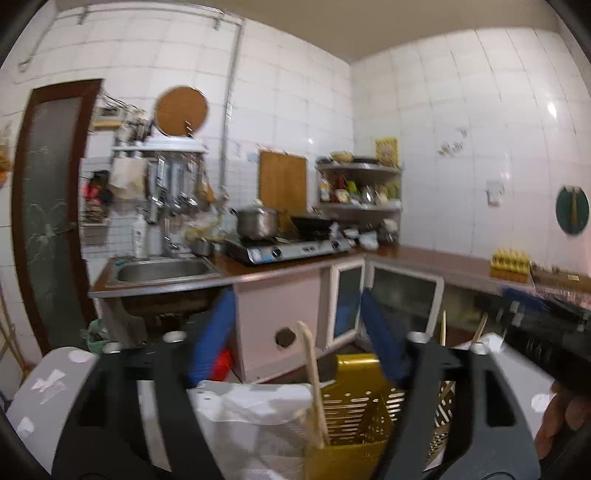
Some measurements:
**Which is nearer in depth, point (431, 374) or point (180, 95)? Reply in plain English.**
Closer: point (431, 374)

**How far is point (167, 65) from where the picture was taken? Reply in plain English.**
Approximately 1026 millimeters.

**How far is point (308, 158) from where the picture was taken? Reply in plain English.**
Around 1825 millimeters.

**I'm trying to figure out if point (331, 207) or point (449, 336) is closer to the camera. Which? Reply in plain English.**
Point (449, 336), by the look of it.

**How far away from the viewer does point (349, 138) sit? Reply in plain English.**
Its depth is about 2122 millimeters.

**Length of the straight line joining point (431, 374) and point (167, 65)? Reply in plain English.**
It comes to 1782 millimeters.

